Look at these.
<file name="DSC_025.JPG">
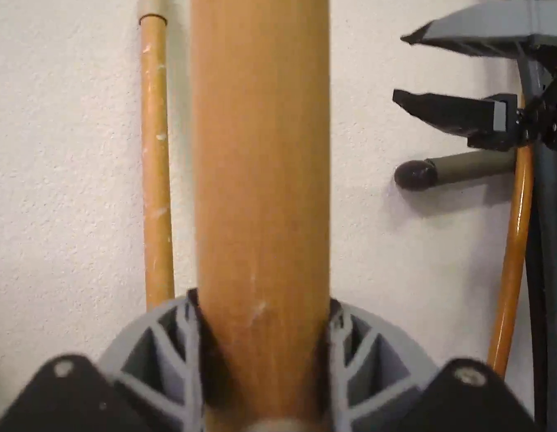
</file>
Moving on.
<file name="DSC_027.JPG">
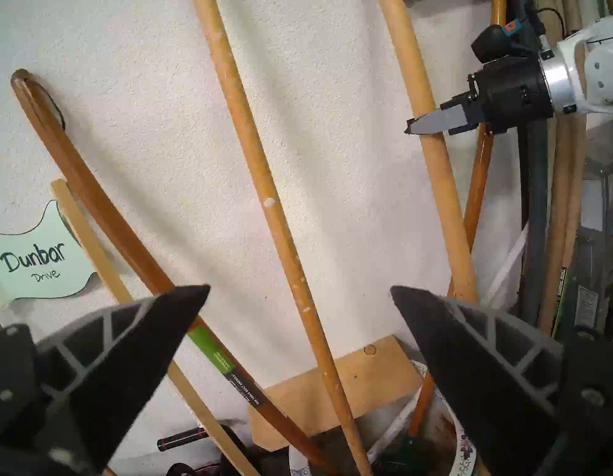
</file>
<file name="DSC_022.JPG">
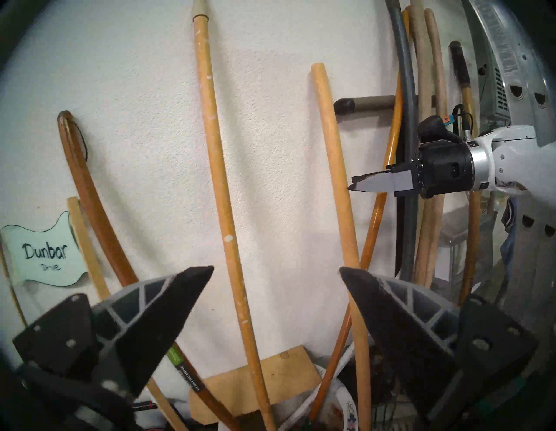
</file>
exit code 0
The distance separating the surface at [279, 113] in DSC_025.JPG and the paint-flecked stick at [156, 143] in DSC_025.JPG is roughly 276 millimetres.
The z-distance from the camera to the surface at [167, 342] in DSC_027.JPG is 92 millimetres.
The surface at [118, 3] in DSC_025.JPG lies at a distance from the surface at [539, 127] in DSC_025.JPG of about 401 millimetres.
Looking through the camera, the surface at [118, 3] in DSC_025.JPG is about 382 millimetres away.
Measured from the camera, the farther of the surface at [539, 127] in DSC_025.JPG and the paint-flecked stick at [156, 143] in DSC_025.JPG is the paint-flecked stick at [156, 143] in DSC_025.JPG.
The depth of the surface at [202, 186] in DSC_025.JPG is 99 millimetres.
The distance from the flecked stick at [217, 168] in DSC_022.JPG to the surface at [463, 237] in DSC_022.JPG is 763 millimetres.
